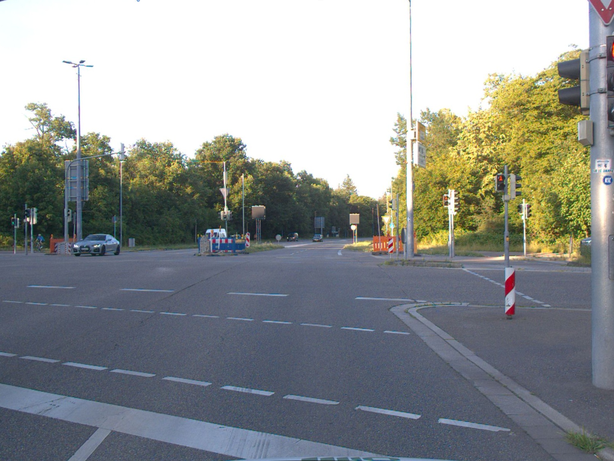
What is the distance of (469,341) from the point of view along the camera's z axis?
27.4 feet

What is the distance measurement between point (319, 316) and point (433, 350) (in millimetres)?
3136

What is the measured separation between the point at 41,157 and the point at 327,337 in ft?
258

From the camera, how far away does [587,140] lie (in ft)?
19.4

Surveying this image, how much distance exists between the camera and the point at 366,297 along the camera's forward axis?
1303 cm

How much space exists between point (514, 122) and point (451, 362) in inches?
2029

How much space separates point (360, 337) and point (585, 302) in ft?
18.5

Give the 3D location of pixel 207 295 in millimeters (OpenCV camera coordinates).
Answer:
(-2239, 1390, 13979)

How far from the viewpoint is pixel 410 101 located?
1339 inches

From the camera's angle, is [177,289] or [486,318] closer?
[486,318]

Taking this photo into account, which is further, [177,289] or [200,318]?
[177,289]

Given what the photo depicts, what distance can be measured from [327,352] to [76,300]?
761 centimetres

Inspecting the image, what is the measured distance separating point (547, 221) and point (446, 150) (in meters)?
30.1

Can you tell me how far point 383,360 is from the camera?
7172mm

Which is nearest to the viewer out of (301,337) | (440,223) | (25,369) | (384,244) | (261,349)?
(25,369)

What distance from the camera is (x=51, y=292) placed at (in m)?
15.3

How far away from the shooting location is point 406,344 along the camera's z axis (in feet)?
26.7

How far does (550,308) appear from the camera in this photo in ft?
37.3

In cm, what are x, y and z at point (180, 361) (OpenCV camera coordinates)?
(-145, 143, 718)

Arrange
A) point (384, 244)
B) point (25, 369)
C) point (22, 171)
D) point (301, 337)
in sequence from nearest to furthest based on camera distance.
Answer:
point (25, 369)
point (301, 337)
point (384, 244)
point (22, 171)

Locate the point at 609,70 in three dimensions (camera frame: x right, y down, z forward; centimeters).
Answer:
(285, -143, 579)

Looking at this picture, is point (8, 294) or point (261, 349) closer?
point (261, 349)

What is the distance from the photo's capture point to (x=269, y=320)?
1005cm
